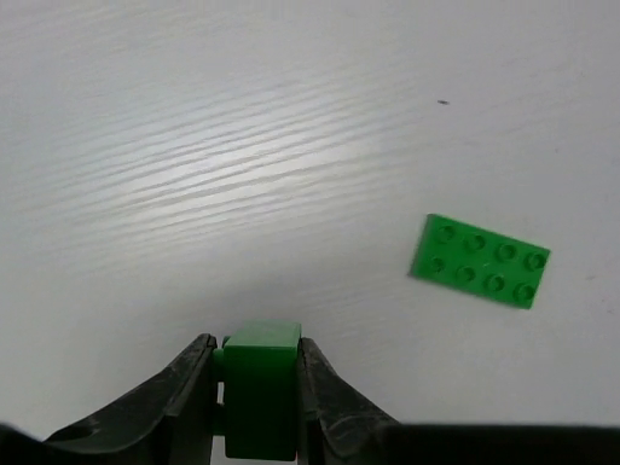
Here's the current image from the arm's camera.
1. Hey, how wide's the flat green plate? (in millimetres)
30 millimeters.
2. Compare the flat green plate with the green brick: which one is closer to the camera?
The green brick.
